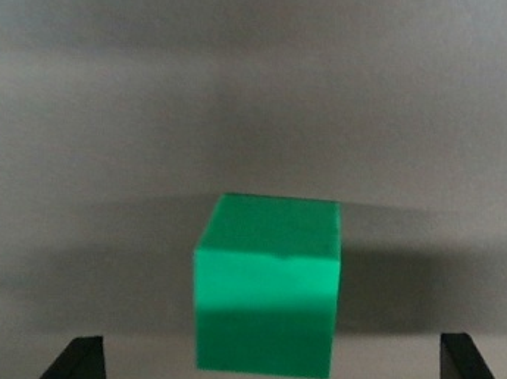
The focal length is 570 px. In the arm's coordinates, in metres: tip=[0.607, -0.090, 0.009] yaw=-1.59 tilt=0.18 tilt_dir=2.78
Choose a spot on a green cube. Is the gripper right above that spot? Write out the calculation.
Green cube: at (266, 284)
Going straight down, the gripper lands at: (273, 344)
Gap right in the picture ≈ 0.001 m
Gap up in the picture ≈ 0.028 m
Picture right, in the arm's axes = (cos(yaw), sin(yaw)) = (cos(-1.59), sin(-1.59)) = (-0.019, -1.000)
Picture up, in the arm's axes = (-sin(yaw), cos(yaw)) = (1.000, -0.019)
Move = gap right * picture right + gap up * picture up = 0.001 * (-0.019, -1.000) + 0.028 * (1.000, -0.019) = (0.028, -0.002) m
Target = tip + move = (0.607, -0.090) + (0.028, -0.002) = (0.635, -0.092) m
Distance to move = sqrt(0.028^2 + (-0.002)^2) = 0.028 m
Lined up (within 0.02 m)? 0.028 >= 0.02, so no
